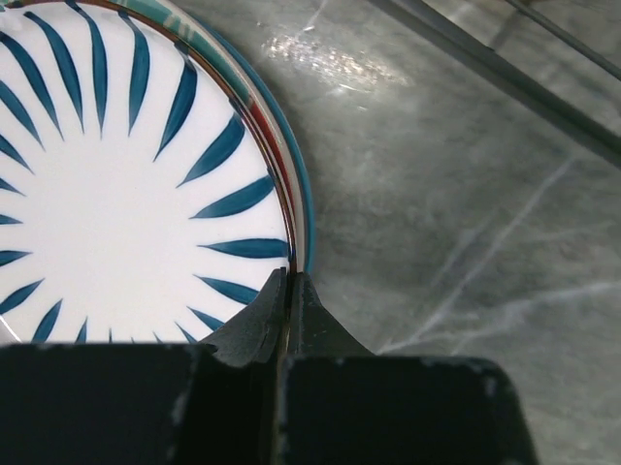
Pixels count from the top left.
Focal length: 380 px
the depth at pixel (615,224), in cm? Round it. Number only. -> 16
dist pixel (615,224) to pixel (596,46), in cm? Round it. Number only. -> 7
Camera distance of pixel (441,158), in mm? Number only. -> 168
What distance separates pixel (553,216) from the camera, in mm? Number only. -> 165
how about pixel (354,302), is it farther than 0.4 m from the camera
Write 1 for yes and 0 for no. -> 0
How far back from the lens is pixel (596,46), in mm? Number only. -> 143
